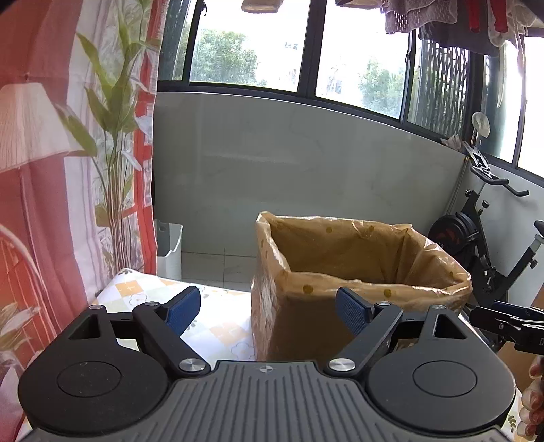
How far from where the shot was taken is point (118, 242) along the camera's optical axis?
57.6 centimetres

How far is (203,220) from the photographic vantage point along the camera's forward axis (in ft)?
4.978

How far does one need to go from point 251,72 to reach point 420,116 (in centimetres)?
127.6

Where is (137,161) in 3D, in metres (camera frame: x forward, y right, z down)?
(0.620, -0.355, -0.190)

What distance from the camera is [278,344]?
0.267m

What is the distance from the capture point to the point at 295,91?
139.3 cm

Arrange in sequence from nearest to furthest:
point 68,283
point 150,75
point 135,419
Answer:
point 135,419 < point 68,283 < point 150,75

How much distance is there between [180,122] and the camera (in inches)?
49.36

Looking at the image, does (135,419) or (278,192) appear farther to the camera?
(278,192)

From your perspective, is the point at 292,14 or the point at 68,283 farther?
the point at 292,14

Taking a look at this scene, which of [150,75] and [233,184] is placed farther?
[233,184]

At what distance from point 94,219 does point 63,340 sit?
51.2 centimetres

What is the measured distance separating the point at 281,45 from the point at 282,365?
5.478ft

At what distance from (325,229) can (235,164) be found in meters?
1.075

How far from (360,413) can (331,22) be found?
183.3 cm

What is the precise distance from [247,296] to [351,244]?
0.846ft

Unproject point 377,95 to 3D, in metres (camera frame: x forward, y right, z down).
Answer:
(1.434, 0.756, -0.918)

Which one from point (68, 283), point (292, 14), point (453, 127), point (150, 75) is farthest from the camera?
point (453, 127)

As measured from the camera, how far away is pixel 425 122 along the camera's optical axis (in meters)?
1.556

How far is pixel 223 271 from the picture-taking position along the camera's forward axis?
155.8 centimetres

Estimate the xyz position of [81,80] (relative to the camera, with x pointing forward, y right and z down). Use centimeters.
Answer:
(30.1, -32.9, -26.7)

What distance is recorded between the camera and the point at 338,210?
1.599m

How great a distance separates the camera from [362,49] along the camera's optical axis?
128.4 cm
